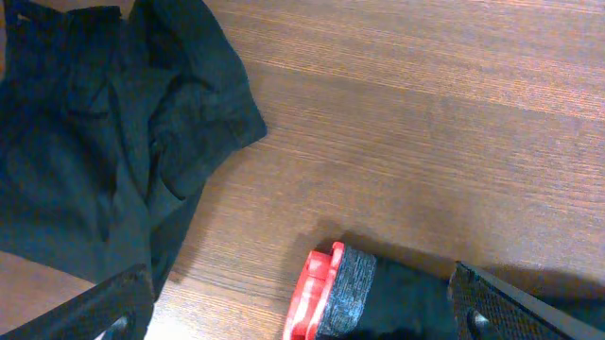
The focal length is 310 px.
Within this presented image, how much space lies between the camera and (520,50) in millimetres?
348

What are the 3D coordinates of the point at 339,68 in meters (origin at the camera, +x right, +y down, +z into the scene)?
(0.043, -0.121, 0.364)

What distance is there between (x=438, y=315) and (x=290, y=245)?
0.166 m

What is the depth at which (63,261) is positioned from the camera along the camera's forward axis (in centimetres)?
29.4

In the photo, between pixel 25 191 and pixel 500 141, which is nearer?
pixel 25 191

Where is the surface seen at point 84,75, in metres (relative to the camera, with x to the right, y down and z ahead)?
(-0.247, -0.108, 0.342)

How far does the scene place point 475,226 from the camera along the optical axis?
33.2 cm

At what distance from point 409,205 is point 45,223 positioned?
36.7cm

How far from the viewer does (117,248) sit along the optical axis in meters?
0.281

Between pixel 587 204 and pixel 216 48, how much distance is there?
1.391ft

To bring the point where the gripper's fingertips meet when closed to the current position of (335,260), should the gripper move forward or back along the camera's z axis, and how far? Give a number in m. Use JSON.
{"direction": "forward", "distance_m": 0.213}

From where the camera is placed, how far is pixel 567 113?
336mm

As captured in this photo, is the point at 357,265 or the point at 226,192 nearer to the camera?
the point at 357,265

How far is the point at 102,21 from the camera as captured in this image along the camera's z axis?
0.354m

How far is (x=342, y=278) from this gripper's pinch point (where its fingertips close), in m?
0.219

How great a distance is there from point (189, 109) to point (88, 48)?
0.140 meters

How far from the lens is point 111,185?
28.8 cm

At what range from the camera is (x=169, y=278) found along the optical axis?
1.164 feet

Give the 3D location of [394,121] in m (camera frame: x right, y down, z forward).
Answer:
(0.104, -0.057, 0.352)

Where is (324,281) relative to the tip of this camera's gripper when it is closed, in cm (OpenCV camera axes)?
(2.2, 7.7, 20.8)

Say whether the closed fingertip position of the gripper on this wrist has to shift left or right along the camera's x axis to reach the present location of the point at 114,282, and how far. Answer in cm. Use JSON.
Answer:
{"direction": "left", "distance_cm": 4.7}

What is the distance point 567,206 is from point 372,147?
216 millimetres

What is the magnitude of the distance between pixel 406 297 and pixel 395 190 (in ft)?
0.365

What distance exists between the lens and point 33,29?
1.105 ft

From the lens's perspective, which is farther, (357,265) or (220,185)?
(220,185)
